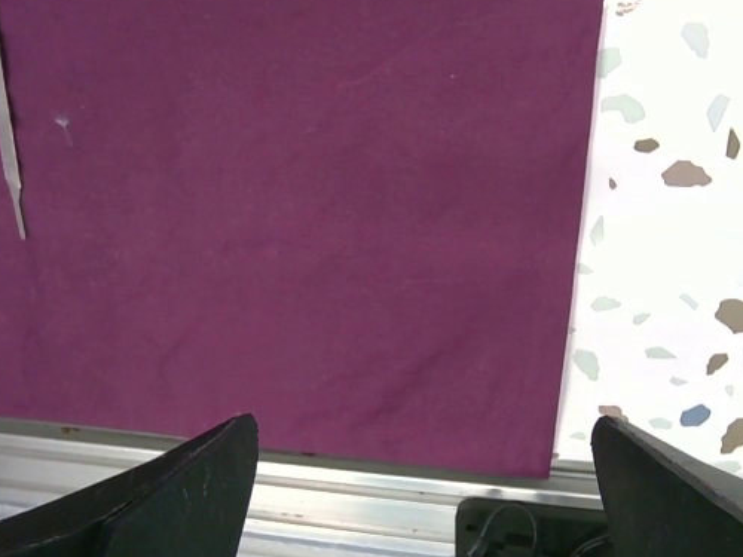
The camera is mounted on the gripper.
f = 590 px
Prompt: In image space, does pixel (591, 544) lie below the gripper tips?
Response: Yes.

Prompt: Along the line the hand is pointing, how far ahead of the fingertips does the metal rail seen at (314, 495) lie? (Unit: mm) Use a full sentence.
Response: The forward offset of the metal rail seen at (314, 495) from the gripper's fingertips along the approach axis is 89 millimeters.

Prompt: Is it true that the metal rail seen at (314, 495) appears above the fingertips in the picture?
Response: No.

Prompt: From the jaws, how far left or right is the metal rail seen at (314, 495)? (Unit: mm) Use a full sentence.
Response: The lateral shift required before the jaws line up with the metal rail seen at (314, 495) is 73 millimeters to the left.

